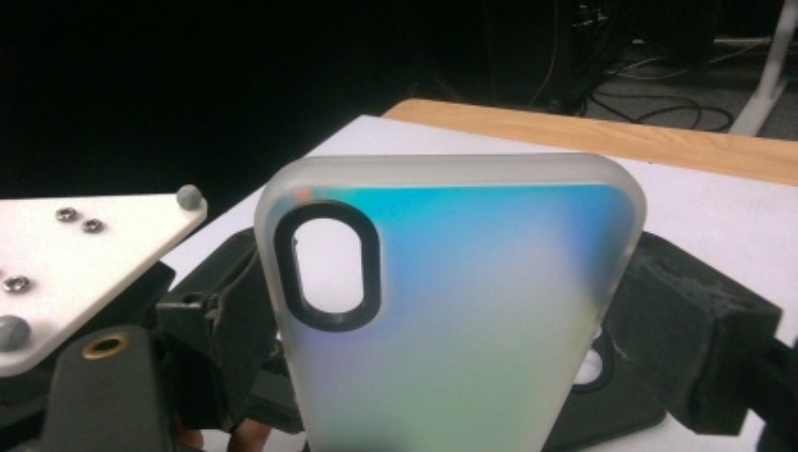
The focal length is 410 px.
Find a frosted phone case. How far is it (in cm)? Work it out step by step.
Position in the image: (433, 371)
Opposite edges: (274, 305), (609, 302)
Apparent size = sqrt((609 - 274)^2 + (305 - 302)^2) = 335 px
Physical size: about 6.3 cm
Distance = focal length * physical size / apparent size = 410 * 6.3 / 335 = 7.7 cm
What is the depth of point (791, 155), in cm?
35.6
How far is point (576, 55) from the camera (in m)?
1.53
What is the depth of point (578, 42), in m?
1.52
